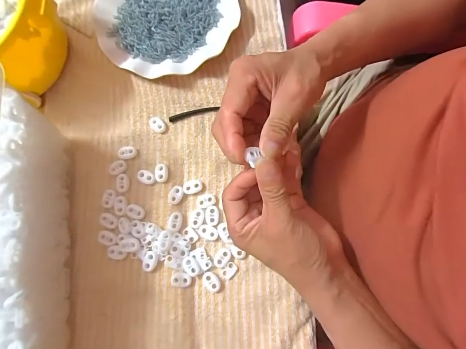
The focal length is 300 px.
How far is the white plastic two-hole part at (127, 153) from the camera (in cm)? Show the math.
Opposite edges: (117, 152), (137, 152)
True size ≈ 2.4 cm
Size in the image = 137 - 117 = 20 px
Distance = focal length × true size / size in the image = 300 × 2.4 / 20 = 36.0 cm
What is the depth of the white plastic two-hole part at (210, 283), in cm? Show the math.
Opposite edges: (211, 271), (211, 292)
True size ≈ 2.3 cm
Size in the image = 292 - 271 = 21 px
Distance = focal length × true size / size in the image = 300 × 2.3 / 21 = 32.9 cm
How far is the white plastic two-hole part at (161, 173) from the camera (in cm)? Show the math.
Opposite edges: (161, 163), (161, 183)
True size ≈ 2.4 cm
Size in the image = 183 - 163 = 20 px
Distance = focal length × true size / size in the image = 300 × 2.4 / 20 = 36.0 cm
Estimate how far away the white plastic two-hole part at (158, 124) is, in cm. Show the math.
Opposite edges: (149, 125), (166, 125)
True size ≈ 2.1 cm
Size in the image = 166 - 149 = 17 px
Distance = focal length × true size / size in the image = 300 × 2.1 / 17 = 37.1 cm
